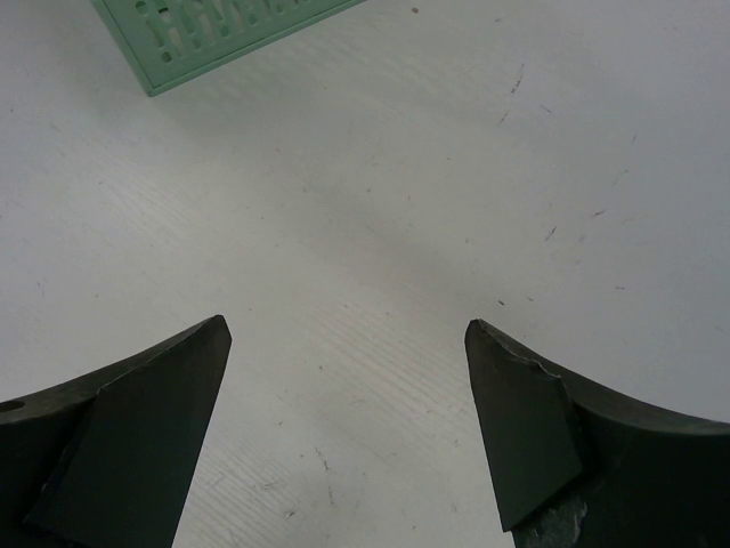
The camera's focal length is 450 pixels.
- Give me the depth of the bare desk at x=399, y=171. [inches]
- 13.5 inches
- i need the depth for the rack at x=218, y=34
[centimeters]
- 33.9 centimeters
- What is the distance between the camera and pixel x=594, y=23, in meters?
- 0.397 meters
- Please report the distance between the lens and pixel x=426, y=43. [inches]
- 14.9 inches
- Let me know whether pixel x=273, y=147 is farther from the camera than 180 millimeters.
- yes
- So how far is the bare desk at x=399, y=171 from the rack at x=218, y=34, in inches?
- 6.9 inches
